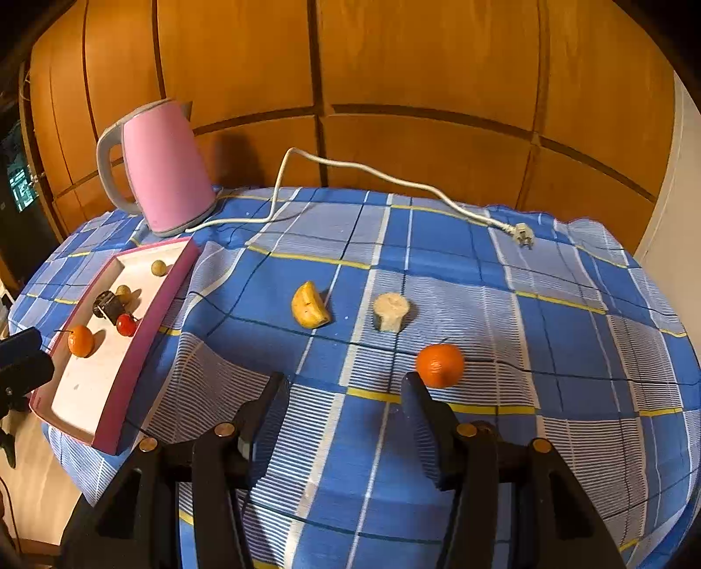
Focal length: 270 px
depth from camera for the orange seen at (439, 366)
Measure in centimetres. The orange seen at (439, 366) sits about 18.6 centimetres away.
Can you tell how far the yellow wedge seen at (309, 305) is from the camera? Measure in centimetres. I'd say 24.2 centimetres.
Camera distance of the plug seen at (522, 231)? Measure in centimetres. Looks like 33.0 centimetres.
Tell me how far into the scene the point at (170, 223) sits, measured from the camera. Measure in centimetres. 37.4 centimetres.
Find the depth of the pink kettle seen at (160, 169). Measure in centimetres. Estimated at 31.1 centimetres.
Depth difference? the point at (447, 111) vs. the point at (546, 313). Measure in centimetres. by 8.1 centimetres
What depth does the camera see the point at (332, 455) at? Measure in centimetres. 16.8 centimetres.
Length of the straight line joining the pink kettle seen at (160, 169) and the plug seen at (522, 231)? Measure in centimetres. Roughly 56.7 centimetres.
